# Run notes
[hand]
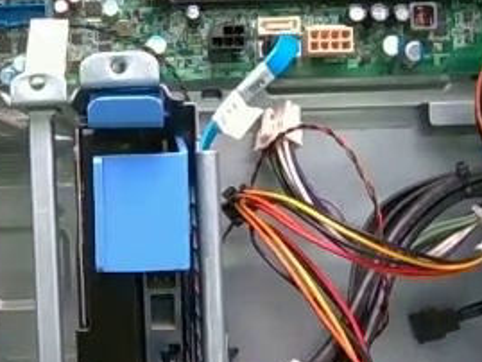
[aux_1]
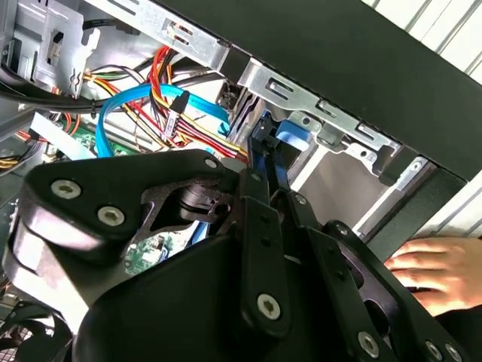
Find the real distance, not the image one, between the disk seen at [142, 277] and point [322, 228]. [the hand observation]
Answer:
Somewhere around 0.106 meters.
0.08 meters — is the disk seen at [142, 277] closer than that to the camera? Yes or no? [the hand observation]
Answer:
No.
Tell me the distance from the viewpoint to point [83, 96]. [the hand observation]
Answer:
The depth is 0.154 meters.
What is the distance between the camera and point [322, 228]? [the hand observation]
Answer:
About 0.253 meters from the camera.
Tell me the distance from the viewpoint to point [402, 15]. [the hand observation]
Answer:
It's 0.299 meters away.
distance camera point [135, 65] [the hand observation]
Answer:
Approximately 0.153 meters.
